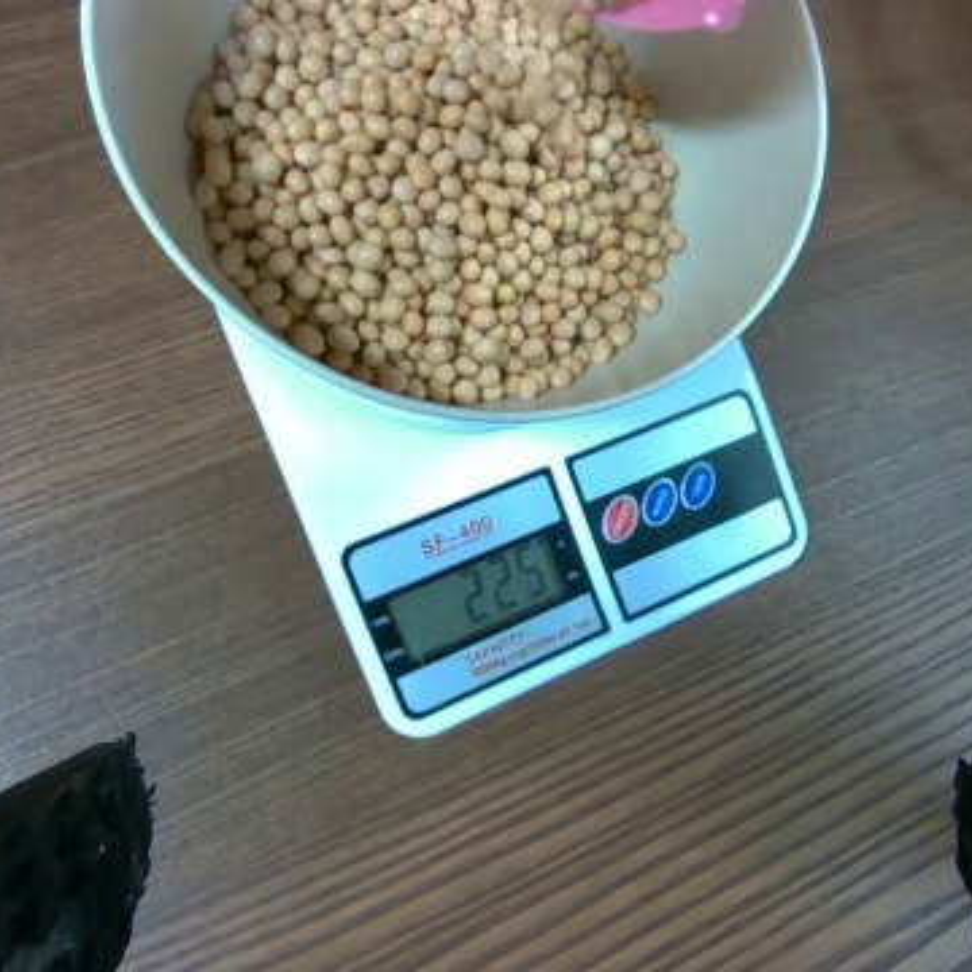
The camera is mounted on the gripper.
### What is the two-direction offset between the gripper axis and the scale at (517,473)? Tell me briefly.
You'd move 0.7 inches to the left and 1.7 inches down.

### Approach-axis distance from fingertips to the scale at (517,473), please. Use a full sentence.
The approach-axis offset between the TCP and the scale at (517,473) is 6.8 inches.

